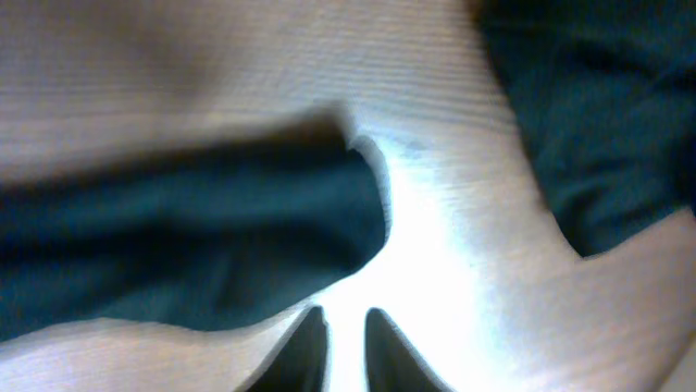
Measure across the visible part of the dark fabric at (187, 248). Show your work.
True span: about 6.6 cm
Endpoints: (175, 163), (199, 328)
Apparent span = sqrt((199 - 175)^2 + (328 - 163)^2) = 167 px
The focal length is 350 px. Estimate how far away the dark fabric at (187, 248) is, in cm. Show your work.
Distance = focal length * true span / apparent span = 350 * 6.6 / 167 = 13.8 cm
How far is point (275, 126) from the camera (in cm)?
13.5
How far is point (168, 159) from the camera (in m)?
0.128
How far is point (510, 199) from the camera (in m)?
0.193
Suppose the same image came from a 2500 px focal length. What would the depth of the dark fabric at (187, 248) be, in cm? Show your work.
Distance = focal length * true span / apparent span = 2500 * 6.6 / 167 = 98.8 cm
